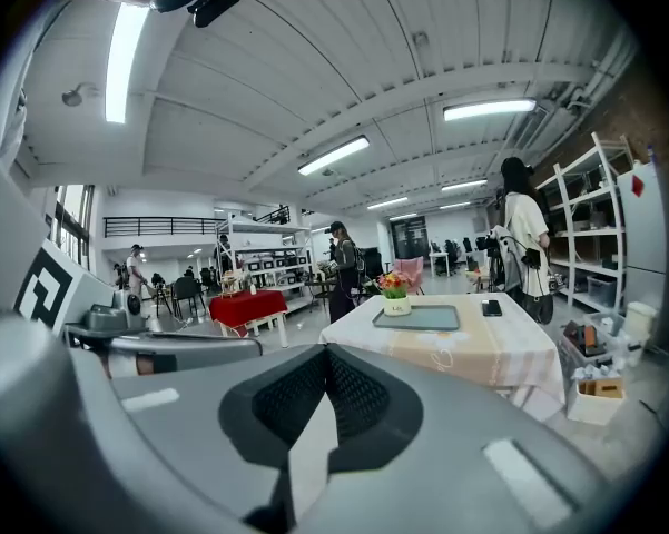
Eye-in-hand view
Operator: Which is nearer in depth, the point at [463, 147] or the point at [445, 313]? Format: JSON
Robot: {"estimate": "point at [445, 313]"}
Operator: Out of the point at [480, 273] and the point at [274, 150], which is closer in? Format: JSON
Robot: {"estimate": "point at [480, 273]"}
Operator: The pot seen at [396, 306] from the point at [392, 164], distance (m)? Format: JSON
Robot: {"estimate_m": 3.58}
